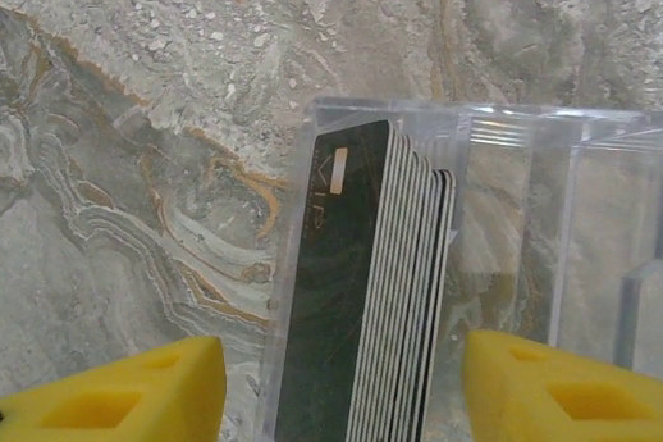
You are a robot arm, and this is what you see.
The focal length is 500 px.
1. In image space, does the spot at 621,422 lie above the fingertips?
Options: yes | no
no
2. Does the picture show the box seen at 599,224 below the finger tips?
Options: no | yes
no
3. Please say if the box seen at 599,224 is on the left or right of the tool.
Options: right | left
right
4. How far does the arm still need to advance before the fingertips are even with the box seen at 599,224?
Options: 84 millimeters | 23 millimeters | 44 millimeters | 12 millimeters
44 millimeters
